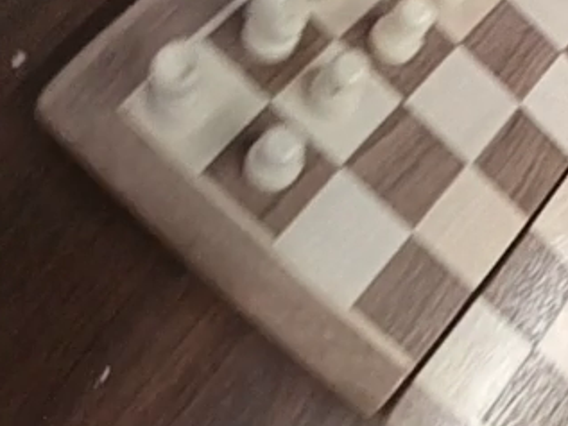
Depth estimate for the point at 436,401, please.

About 0.178 m.

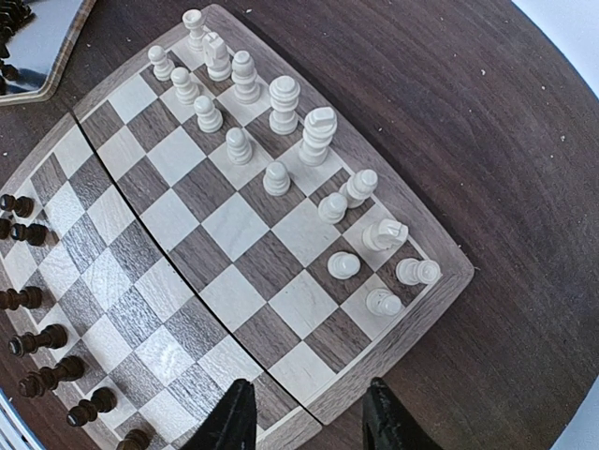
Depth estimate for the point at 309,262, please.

About 0.185 m.

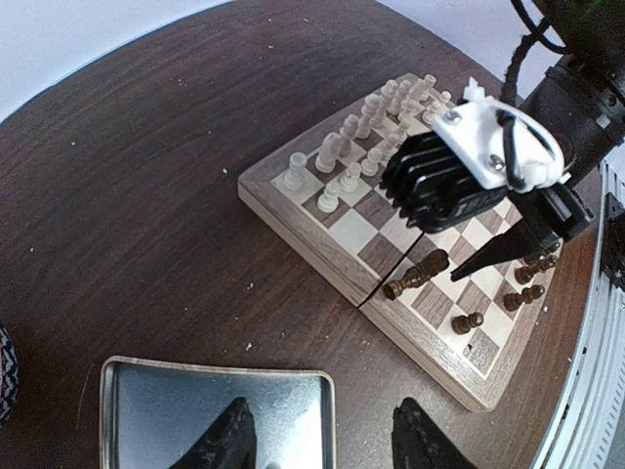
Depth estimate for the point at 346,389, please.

About 0.233 m.

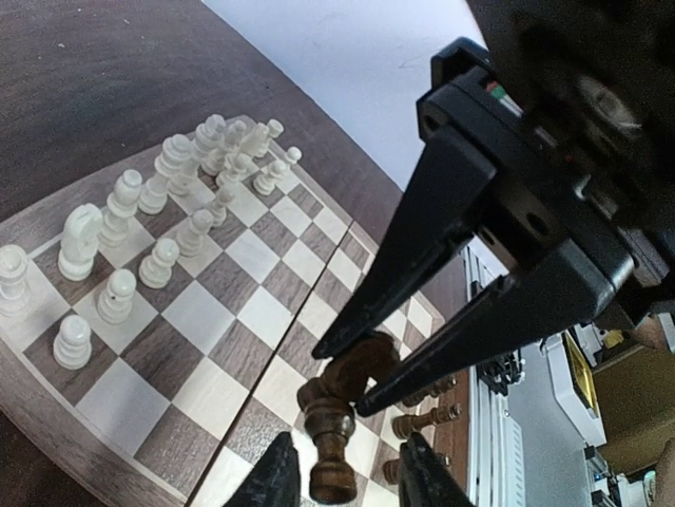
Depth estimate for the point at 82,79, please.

About 0.205 m.

